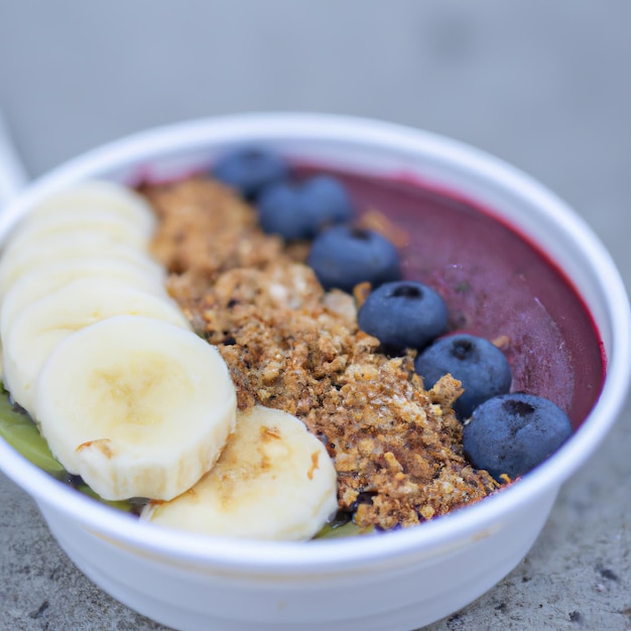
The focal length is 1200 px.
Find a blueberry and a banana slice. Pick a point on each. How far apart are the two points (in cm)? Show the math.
Blueberry: at (514, 433), depth ≈ 18.2 cm
Banana slice: at (136, 406), depth ≈ 17.8 cm
Offset in the image plane ≈ 5.7 cm
Depth offset = 18.2 - 17.8 = 0.4 cm
Straight-line distance = √(offset in the image plane² + depth offset²) = √(5.7² + 0.4²) = 5.7 cm
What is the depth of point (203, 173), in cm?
25.6
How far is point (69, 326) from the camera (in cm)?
19.5
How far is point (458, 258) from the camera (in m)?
0.220
